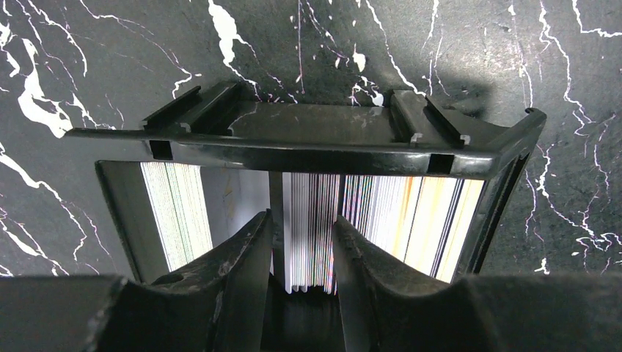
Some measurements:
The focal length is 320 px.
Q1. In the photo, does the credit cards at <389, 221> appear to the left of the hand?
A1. No

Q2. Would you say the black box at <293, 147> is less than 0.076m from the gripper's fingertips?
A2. Yes

